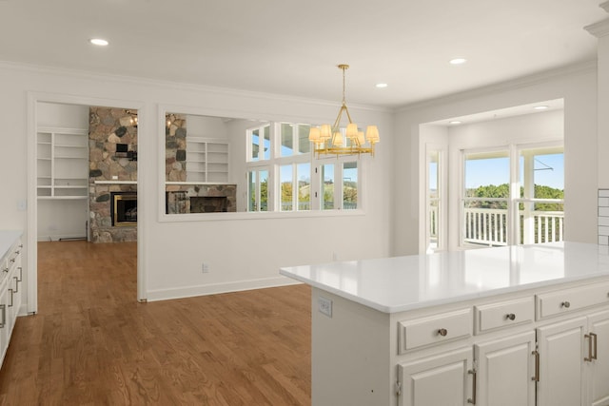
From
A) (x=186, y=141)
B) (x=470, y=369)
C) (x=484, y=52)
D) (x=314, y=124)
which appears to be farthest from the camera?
(x=186, y=141)

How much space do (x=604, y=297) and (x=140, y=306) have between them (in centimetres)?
425

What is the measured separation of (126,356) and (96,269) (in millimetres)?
4059

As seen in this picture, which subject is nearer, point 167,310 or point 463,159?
point 167,310

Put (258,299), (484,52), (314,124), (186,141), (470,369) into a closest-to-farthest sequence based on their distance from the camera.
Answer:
1. (470,369)
2. (484,52)
3. (258,299)
4. (314,124)
5. (186,141)

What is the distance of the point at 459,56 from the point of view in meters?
4.27

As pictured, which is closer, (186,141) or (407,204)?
(407,204)

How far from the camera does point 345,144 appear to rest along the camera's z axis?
768cm

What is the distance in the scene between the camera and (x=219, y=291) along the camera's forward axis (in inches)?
218

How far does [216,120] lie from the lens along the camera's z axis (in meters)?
11.2

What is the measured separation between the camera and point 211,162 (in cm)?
1098

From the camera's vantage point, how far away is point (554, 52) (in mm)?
4152

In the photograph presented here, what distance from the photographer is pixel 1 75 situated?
439 cm

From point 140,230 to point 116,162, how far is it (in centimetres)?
602

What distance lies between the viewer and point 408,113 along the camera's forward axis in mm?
6746

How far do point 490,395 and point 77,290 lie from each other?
519 cm

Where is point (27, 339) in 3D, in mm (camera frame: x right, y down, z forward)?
(-2318, 1145, 3752)

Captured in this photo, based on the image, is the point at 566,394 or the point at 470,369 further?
the point at 566,394

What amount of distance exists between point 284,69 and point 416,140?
9.00 feet

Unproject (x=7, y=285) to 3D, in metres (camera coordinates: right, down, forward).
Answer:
(-2.17, 0.60, 3.28)

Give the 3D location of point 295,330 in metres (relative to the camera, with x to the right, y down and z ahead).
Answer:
(-0.08, 1.14, 4.02)

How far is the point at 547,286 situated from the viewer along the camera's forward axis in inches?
86.8

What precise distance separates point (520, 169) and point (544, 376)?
4.75m
